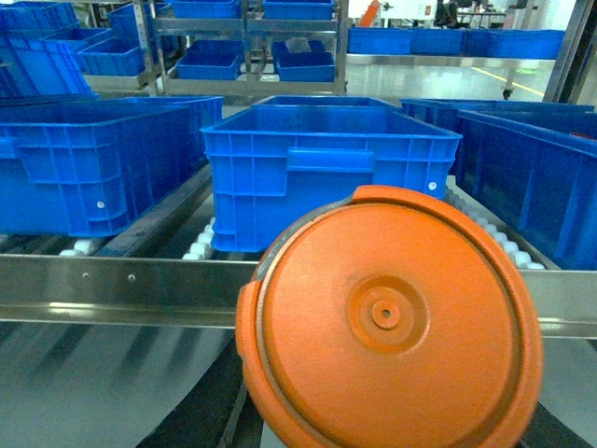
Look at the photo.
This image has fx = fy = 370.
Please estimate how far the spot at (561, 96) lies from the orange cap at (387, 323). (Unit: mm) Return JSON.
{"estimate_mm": 1297}
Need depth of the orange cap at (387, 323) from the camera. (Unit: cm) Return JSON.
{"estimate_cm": 6.5}
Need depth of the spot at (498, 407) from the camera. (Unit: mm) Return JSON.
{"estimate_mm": 62}
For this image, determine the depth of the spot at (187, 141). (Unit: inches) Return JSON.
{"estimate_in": 33.9}
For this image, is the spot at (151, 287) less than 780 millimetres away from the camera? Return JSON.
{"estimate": true}
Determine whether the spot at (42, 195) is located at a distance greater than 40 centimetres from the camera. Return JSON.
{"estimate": true}
